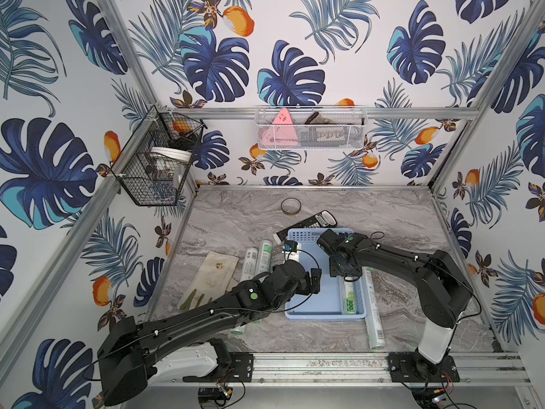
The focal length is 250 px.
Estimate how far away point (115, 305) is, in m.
0.755
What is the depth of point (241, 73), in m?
0.860
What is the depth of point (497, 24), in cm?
76.3
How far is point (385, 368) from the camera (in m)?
0.777
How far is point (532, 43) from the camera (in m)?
0.753
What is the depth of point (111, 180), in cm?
70.2
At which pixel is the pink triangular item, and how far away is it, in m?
(282, 133), 0.886 m
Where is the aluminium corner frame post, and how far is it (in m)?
(536, 14), 0.712 m
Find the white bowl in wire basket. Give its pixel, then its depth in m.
(159, 156), 0.794 m
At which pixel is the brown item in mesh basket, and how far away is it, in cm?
(315, 118), 91.6 cm
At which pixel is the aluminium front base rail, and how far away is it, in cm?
(488, 367), 77.4 cm
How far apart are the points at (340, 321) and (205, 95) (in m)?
0.928
